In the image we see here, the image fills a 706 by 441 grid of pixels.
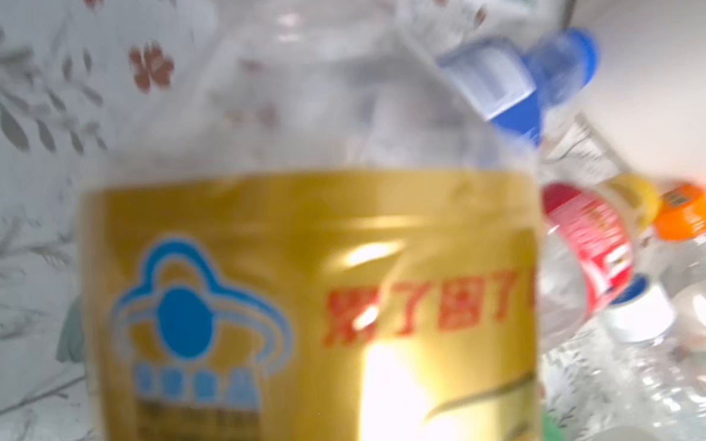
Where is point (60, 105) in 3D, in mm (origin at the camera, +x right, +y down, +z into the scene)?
(-104, -37, 147)

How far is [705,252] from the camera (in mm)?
236

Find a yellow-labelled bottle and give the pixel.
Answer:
(313, 345)

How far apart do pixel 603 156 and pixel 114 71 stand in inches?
10.68

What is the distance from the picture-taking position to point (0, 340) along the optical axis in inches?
5.03

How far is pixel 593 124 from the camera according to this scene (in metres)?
0.25

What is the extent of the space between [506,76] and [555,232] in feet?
0.19

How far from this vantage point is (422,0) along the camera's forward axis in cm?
22.1

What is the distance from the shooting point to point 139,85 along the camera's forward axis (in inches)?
6.24

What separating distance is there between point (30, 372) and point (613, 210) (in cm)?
22.5

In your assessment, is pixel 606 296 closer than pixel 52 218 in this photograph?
No

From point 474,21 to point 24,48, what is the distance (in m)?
0.21

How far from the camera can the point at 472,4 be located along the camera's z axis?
235mm

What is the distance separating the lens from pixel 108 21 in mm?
158

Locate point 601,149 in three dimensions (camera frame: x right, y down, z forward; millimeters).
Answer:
(157, -40, 262)

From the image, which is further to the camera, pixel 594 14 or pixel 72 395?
pixel 594 14

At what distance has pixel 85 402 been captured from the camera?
13.4 cm

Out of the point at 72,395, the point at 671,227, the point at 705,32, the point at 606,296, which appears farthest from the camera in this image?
the point at 671,227
